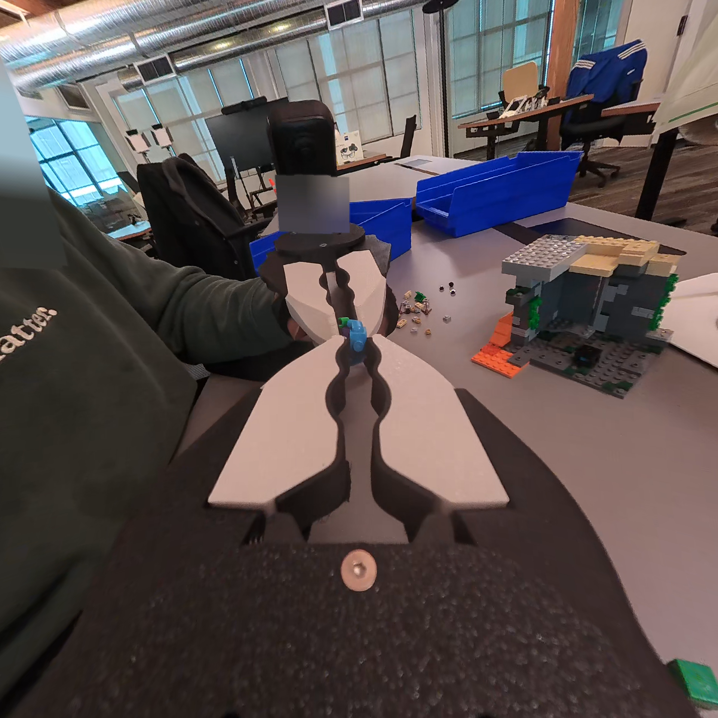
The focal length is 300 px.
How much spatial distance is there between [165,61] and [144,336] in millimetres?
7299

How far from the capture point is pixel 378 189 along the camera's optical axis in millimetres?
1092

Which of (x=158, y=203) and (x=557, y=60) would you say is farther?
(x=557, y=60)

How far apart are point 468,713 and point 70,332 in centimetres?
35.8

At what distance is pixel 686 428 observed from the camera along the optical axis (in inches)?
8.87

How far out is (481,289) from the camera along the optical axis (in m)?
0.464

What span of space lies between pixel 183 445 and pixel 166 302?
19.3cm

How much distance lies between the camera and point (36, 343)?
0.786 feet

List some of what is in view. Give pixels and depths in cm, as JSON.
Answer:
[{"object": "grey brick-built structure", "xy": [582, 307], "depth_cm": 32.3}]

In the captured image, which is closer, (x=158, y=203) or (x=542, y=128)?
(x=158, y=203)

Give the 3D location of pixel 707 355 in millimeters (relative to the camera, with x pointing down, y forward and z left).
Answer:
(-3, 268, -311)

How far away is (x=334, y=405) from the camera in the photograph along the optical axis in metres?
0.098

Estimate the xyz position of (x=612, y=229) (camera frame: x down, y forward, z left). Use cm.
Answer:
(-23.0, 53.5, -45.0)

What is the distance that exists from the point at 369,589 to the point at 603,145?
256.08 inches

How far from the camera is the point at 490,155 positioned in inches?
141.54

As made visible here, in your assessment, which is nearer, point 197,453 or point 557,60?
point 197,453

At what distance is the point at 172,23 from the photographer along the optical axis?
4200mm

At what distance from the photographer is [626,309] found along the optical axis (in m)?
0.292
